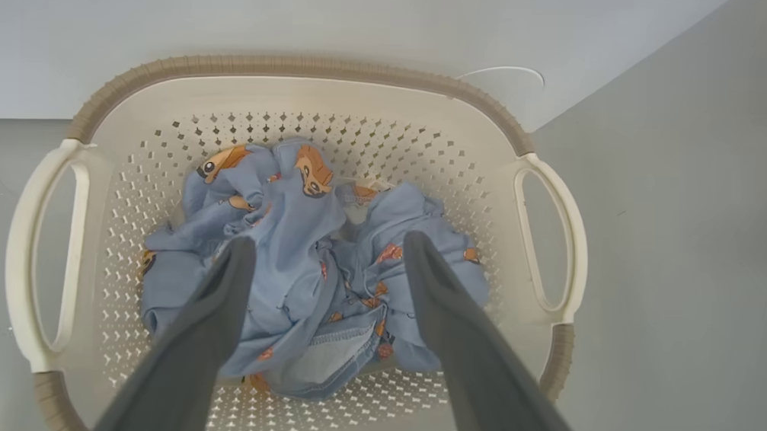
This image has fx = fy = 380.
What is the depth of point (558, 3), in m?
0.220
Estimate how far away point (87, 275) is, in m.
0.198
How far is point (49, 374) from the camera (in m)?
0.160
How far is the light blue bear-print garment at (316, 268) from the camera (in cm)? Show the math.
Physical span ≈ 16.9 cm
Endpoints: (268, 383), (351, 186)
Apparent span = √((351 − 268)² + (383 − 186)²) = 214 px
Depth = focal length × physical span / apparent span = 380 × 16.9 / 214 = 30.0 cm
